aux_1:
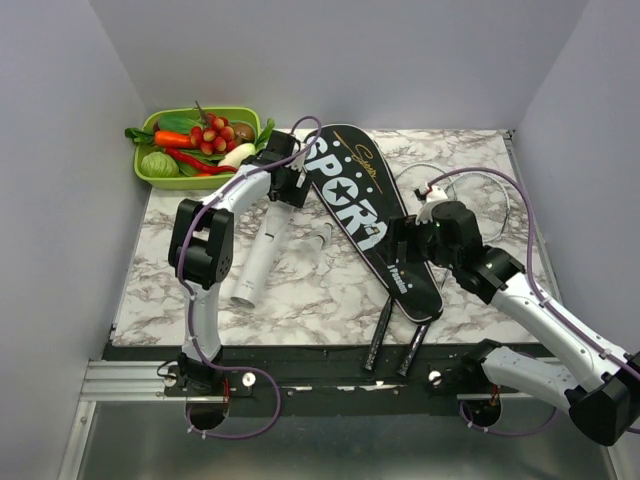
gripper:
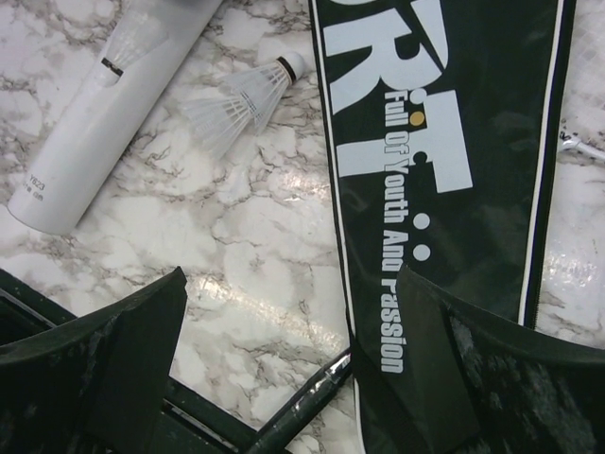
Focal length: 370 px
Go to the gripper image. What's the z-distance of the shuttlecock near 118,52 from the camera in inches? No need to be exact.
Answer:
14
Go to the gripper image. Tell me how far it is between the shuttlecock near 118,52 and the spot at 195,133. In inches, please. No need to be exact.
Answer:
4
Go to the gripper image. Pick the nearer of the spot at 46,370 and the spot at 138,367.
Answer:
spot at 46,370
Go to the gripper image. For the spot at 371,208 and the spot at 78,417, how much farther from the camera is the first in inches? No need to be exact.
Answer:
9
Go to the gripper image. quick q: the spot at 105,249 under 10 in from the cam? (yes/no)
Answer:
No.
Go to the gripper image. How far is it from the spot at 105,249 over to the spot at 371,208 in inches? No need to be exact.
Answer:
12
